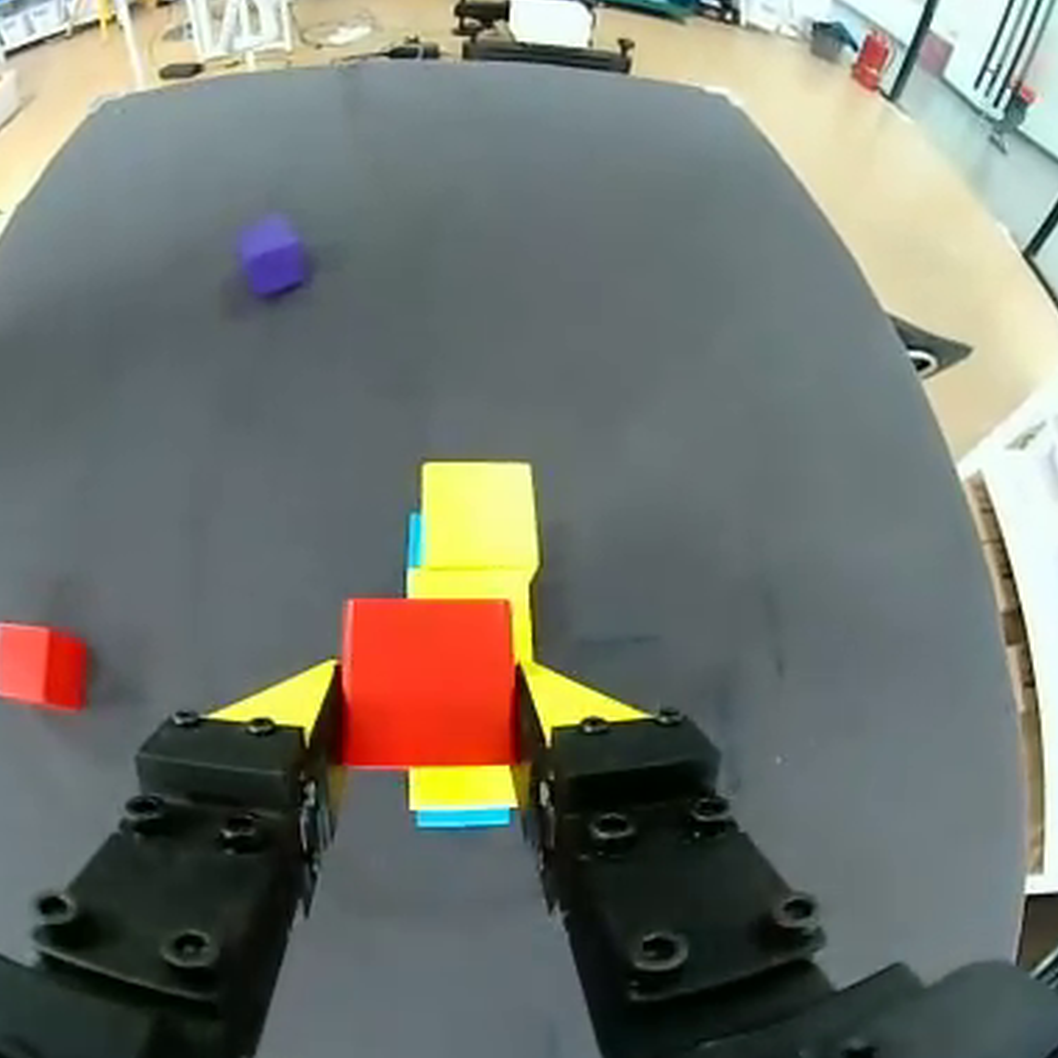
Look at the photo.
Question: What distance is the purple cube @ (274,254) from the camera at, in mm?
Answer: 293

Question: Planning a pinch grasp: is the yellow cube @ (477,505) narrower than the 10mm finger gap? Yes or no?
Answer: No.

